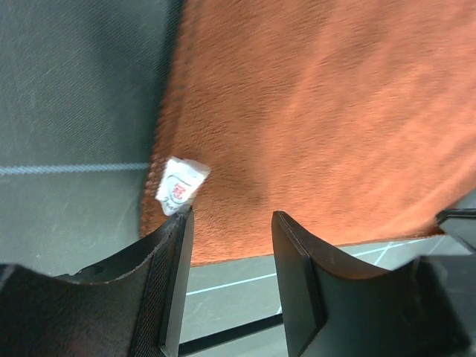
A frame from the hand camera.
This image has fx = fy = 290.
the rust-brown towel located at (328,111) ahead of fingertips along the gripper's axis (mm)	43
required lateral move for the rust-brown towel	right
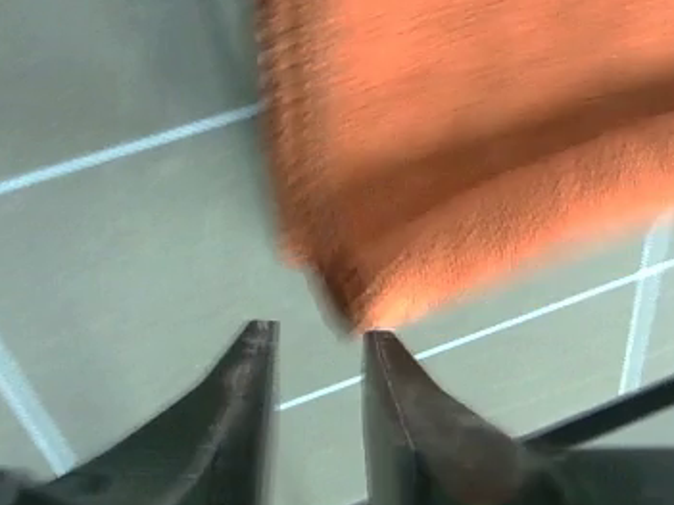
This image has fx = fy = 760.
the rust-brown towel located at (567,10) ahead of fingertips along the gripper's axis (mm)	80
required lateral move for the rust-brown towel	right
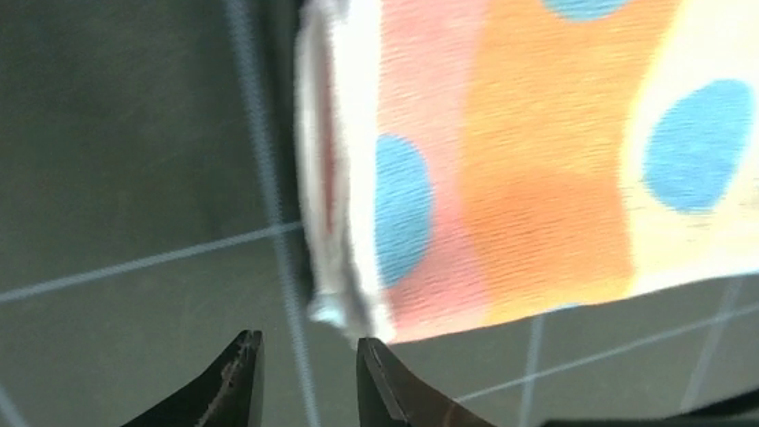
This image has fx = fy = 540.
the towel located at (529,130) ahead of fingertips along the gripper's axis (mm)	54
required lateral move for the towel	right
